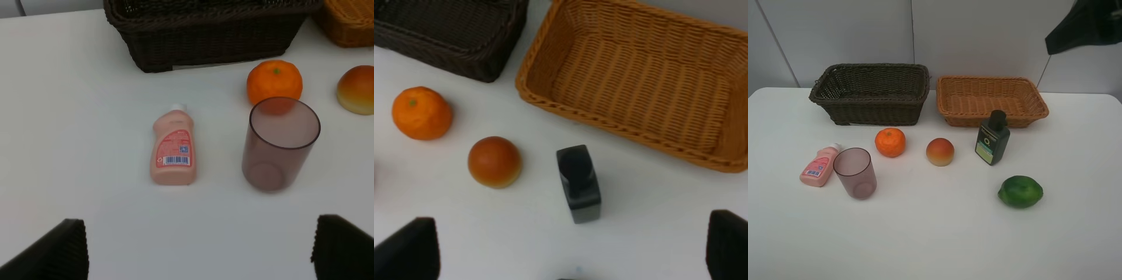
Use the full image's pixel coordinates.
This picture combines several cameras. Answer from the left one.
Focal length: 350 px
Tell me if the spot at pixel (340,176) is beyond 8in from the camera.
Yes.
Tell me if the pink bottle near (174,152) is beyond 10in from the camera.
Yes.
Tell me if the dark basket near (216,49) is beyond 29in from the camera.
No.
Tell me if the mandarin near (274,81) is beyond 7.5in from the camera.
Yes.
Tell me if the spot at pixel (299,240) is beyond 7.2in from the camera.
Yes.
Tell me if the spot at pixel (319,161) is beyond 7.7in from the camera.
Yes.
